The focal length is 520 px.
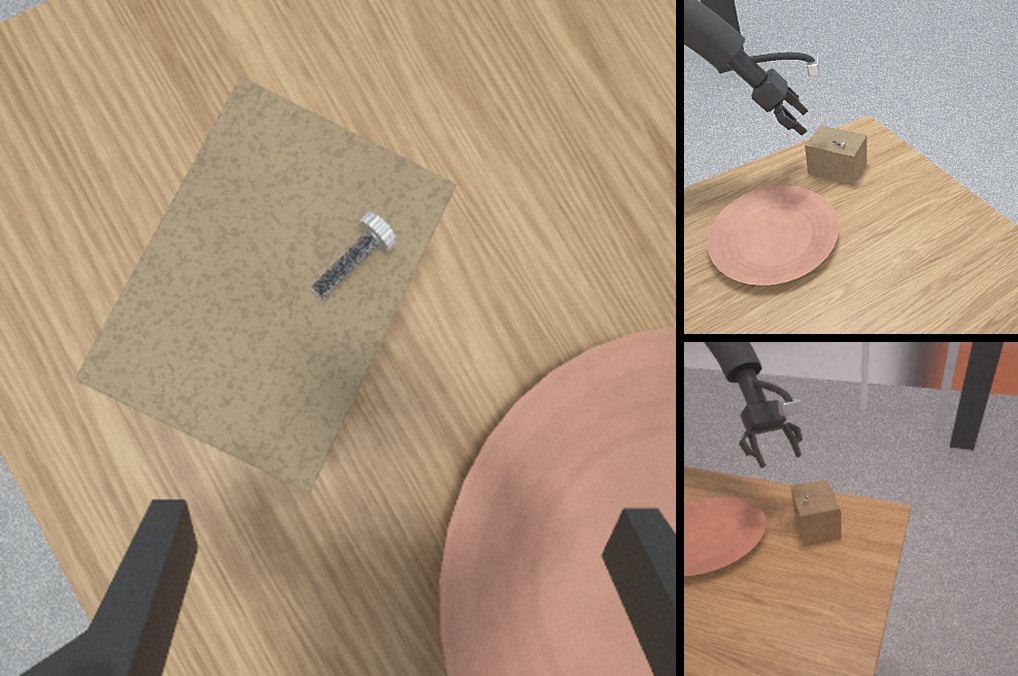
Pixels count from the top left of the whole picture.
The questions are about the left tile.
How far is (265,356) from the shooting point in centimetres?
17.3

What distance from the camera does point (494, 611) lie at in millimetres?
244

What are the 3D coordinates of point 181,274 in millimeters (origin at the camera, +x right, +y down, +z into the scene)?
(-53, -21, 174)

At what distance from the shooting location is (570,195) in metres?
0.279

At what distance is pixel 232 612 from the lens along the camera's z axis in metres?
0.248

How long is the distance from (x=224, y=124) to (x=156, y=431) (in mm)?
149

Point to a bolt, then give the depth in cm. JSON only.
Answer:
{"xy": [370, 239], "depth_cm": 17.0}

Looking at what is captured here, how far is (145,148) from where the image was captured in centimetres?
26.6

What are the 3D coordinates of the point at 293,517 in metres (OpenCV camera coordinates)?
(-0.022, 0.088, 0.254)

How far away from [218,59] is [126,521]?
0.788ft

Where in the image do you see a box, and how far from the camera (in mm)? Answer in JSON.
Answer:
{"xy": [246, 276], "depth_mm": 176}

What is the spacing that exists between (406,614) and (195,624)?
0.101 metres

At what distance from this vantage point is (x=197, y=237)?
17.6 centimetres

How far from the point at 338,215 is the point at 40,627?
1250 mm

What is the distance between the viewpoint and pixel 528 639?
0.248 m

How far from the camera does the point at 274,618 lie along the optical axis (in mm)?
249
